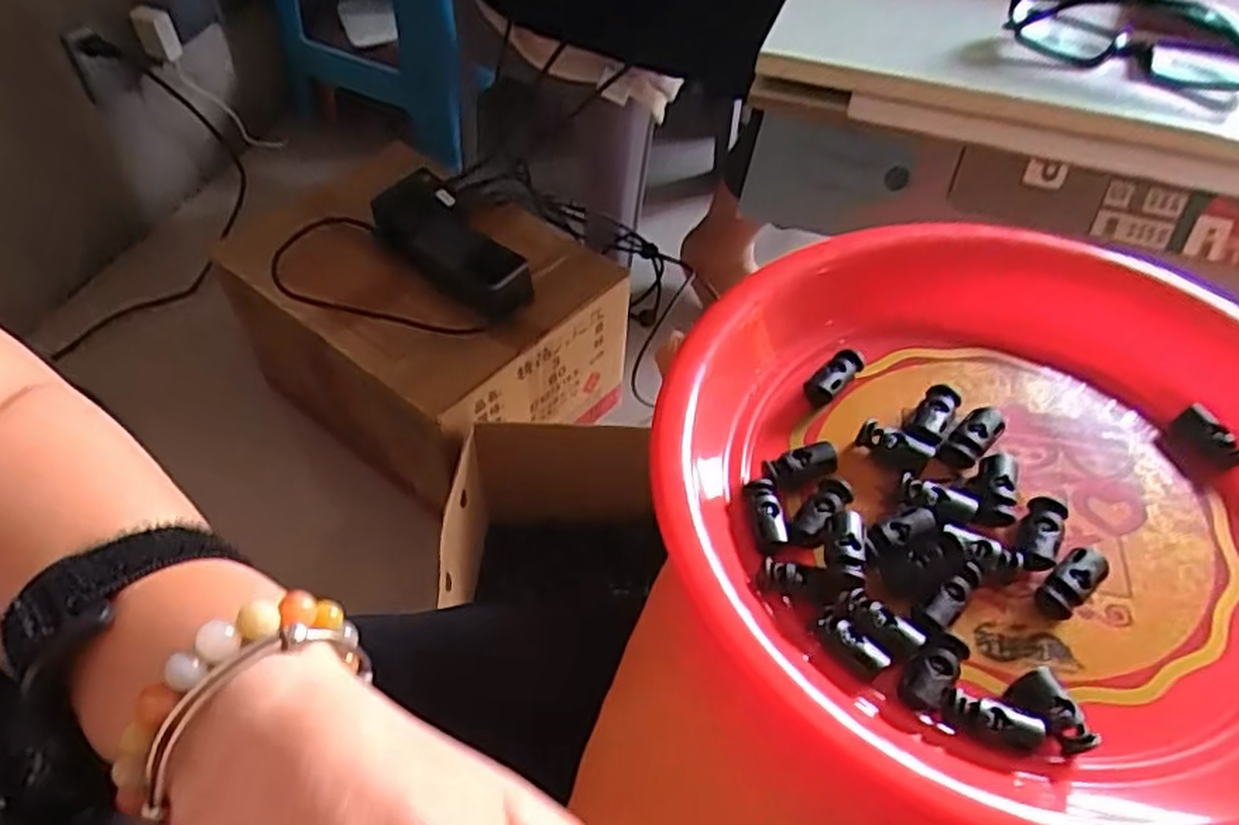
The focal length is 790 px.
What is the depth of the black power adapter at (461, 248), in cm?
82.0
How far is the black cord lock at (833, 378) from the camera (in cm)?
32.4
